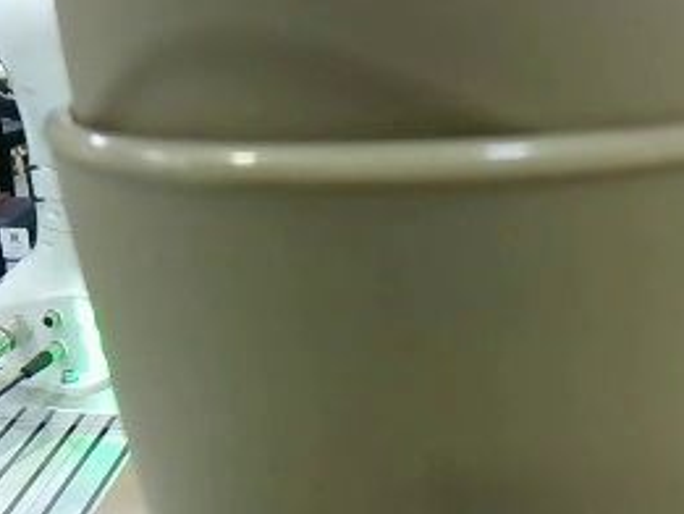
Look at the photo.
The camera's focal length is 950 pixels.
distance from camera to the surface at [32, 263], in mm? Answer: 851 millimetres from the camera.
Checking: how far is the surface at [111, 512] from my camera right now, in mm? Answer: I'd estimate 440 millimetres.
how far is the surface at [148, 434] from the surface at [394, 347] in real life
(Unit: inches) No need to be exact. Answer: About 1 inch apart.
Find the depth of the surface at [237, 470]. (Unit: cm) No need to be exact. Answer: 7 centimetres, roughly.
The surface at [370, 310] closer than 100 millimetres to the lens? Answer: yep
